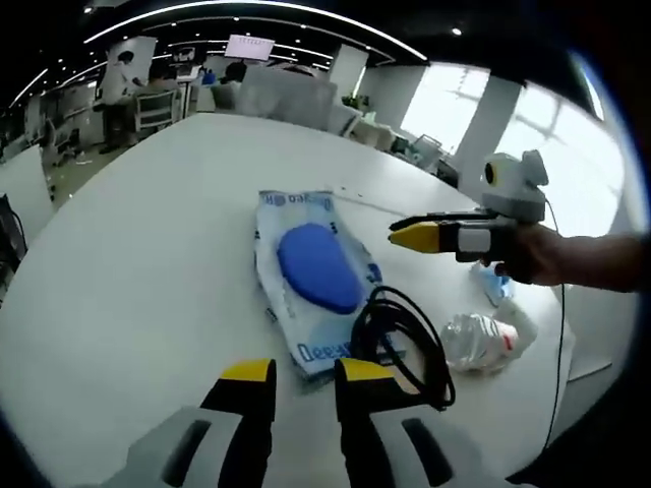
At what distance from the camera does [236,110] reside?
80.9 centimetres

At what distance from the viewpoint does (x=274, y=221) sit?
0.781 ft

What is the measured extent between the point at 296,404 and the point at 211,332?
3.27 inches

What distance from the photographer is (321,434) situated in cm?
11.2

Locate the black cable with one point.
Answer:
(402,336)

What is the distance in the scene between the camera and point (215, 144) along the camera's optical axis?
1.243 feet

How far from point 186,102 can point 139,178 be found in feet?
7.370

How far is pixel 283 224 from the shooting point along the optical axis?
238 mm

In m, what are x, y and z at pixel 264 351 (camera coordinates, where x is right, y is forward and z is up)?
(-0.040, 0.147, -0.071)

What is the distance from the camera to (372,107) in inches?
154.72

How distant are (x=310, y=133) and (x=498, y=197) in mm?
538

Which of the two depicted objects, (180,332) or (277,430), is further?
(180,332)

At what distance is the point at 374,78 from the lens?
3637mm

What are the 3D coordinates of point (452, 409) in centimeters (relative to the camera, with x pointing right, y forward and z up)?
(12.7, 13.5, -14.4)

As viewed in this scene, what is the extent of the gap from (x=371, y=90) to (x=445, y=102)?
2.422 meters

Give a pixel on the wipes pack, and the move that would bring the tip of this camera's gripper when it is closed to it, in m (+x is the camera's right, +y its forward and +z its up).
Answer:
(315, 275), offset (0.001, 0.071, 0.034)

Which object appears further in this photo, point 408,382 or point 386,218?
point 386,218

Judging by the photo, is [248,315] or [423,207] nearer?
[248,315]

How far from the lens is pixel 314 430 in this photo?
0.113 metres
